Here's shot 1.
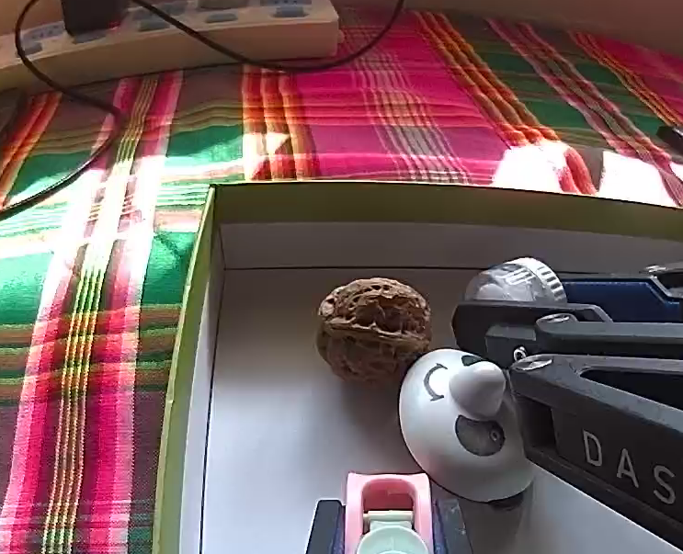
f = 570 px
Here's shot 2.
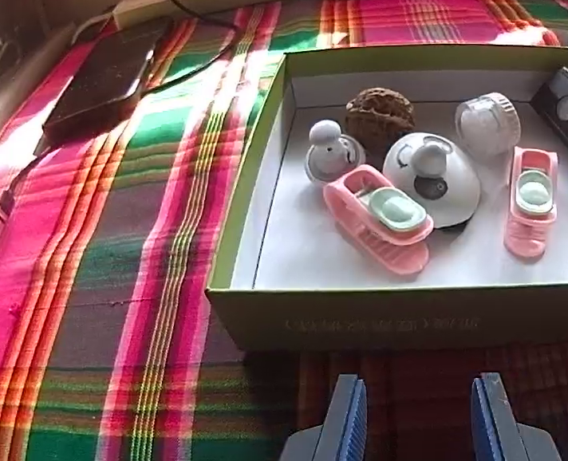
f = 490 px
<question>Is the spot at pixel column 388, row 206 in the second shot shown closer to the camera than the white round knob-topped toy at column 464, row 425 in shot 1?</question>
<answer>No</answer>
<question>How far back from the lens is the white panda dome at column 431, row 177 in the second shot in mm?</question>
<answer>179 mm</answer>
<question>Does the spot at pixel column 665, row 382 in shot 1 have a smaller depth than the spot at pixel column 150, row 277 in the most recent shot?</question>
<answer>Yes</answer>
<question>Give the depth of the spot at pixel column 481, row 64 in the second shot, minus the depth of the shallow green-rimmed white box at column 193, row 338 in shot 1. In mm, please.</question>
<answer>85 mm</answer>
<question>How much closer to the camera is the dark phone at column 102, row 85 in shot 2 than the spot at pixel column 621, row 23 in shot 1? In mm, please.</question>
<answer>132 mm</answer>
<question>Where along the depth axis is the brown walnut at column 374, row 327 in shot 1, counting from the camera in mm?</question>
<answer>141 mm</answer>
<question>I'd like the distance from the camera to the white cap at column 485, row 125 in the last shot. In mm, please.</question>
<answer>192 mm</answer>
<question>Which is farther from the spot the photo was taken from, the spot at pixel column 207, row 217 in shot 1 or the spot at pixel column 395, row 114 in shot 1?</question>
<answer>The spot at pixel column 395, row 114 in shot 1</answer>
